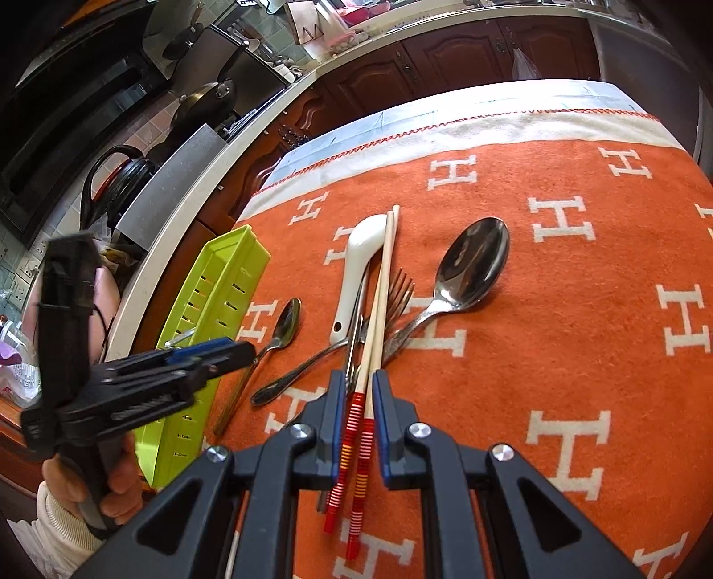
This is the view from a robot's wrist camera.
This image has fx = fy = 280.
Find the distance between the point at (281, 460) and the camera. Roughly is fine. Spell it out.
Sixty-five millimetres.

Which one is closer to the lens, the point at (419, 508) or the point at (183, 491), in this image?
The point at (183, 491).

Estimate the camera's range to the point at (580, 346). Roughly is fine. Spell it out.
One hundred six millimetres.

